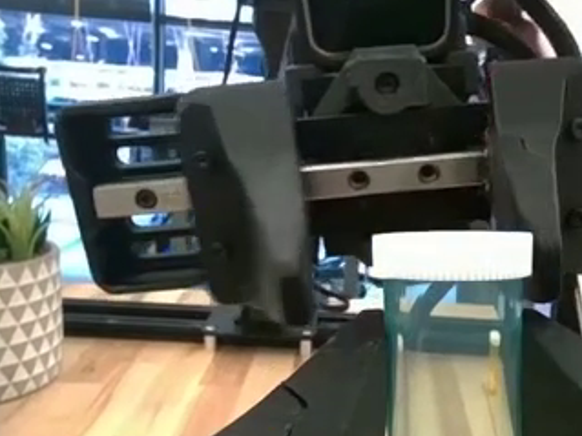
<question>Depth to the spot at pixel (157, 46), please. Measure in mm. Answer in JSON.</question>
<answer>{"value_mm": 4119}</answer>
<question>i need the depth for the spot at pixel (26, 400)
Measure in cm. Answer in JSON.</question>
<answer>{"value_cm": 56.6}</answer>
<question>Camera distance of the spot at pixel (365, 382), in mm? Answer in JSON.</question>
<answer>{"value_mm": 75}</answer>
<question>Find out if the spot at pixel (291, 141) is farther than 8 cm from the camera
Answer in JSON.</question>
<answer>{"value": true}</answer>
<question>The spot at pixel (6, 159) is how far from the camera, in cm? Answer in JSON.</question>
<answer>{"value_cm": 411.4}</answer>
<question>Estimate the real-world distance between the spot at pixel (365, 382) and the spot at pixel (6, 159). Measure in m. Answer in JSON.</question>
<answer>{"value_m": 4.434}</answer>
